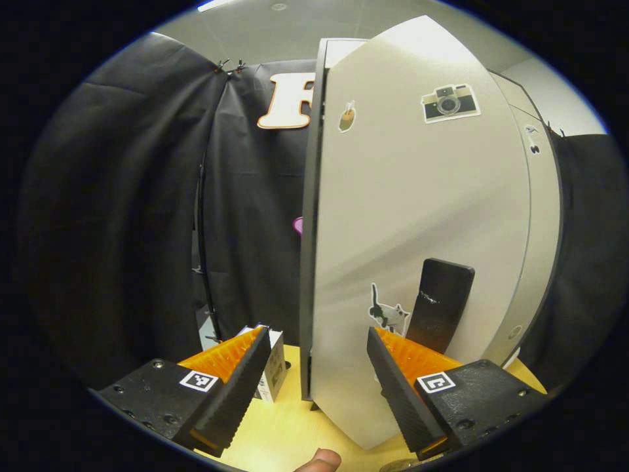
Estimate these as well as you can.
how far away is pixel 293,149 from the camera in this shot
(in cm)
That's 61.0 centimetres.
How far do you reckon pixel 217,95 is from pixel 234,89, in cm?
8.6 centimetres or so.
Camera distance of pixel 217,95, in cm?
Close to 56.4 centimetres.
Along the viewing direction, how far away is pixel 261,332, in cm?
Depth: 13.3 centimetres.
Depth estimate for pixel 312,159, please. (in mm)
About 275 millimetres from the camera.
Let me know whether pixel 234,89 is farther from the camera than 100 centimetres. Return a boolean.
false
